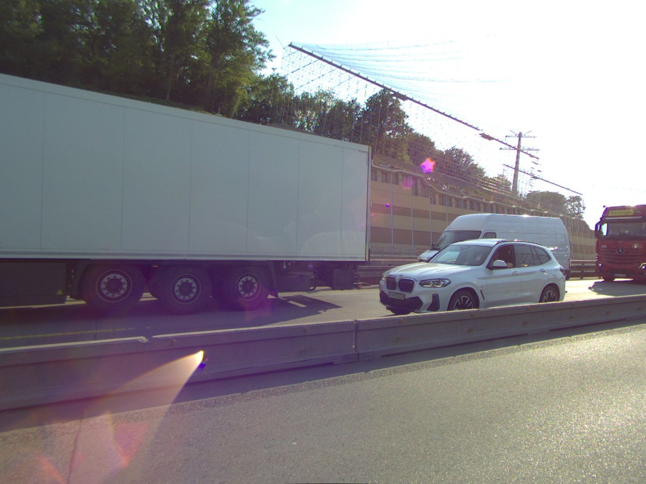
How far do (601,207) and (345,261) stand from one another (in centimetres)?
1728

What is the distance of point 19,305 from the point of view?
27.1 ft

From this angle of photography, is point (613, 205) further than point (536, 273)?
Yes

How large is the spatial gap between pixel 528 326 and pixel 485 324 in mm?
1145

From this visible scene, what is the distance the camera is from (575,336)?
6.73 metres

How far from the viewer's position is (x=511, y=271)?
26.6 ft

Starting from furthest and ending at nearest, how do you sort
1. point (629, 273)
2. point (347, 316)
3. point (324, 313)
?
point (629, 273)
point (324, 313)
point (347, 316)

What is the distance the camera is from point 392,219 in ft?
222

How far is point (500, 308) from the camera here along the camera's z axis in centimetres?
669

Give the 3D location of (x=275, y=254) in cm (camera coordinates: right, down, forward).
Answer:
(-107, 27, 902)

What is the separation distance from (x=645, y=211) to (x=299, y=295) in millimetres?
18112

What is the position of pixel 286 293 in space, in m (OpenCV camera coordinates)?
(-1.01, 1.38, 11.12)

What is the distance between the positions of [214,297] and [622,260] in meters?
19.6

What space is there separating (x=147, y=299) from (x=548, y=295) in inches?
367

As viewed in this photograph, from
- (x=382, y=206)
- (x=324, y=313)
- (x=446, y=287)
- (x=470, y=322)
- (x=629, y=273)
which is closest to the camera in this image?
(x=470, y=322)

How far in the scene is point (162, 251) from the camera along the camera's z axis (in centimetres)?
783

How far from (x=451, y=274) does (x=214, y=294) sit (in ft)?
20.1

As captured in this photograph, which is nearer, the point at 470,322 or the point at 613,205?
the point at 470,322

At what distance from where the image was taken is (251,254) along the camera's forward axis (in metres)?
8.75

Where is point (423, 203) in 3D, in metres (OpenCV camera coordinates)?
(18.57, -6.84, 72.69)

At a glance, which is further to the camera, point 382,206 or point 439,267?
point 382,206

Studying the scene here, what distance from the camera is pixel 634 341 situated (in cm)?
651

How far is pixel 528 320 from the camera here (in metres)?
7.20
